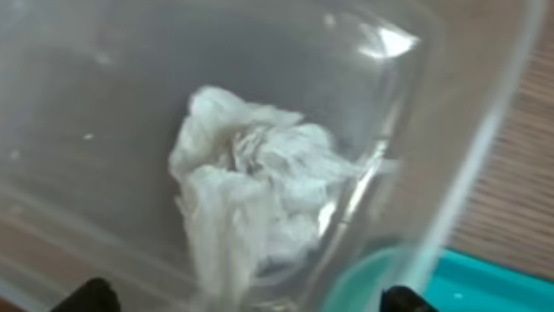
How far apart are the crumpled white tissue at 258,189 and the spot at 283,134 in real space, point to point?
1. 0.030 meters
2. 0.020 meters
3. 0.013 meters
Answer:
1
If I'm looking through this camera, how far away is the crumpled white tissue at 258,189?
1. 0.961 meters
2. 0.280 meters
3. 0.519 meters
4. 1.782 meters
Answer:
2
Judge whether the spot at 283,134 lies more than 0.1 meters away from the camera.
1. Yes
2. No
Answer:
1
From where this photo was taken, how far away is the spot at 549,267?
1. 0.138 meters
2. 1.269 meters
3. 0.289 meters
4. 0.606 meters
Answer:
3
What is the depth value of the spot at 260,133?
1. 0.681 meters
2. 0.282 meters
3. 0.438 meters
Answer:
2
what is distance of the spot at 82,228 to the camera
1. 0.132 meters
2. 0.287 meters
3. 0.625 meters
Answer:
2
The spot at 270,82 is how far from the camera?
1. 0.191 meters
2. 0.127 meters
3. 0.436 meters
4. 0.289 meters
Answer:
4
